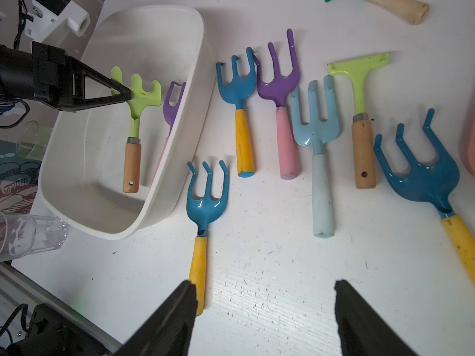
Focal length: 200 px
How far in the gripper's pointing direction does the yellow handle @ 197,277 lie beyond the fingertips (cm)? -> To be level with the yellow handle @ 197,277, the gripper must still advance 13.6 cm.
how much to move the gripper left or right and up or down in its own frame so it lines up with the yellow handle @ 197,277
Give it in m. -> To line the gripper up with the yellow handle @ 197,277 in its own frame, it should move 0.094 m to the left and 0.164 m down.
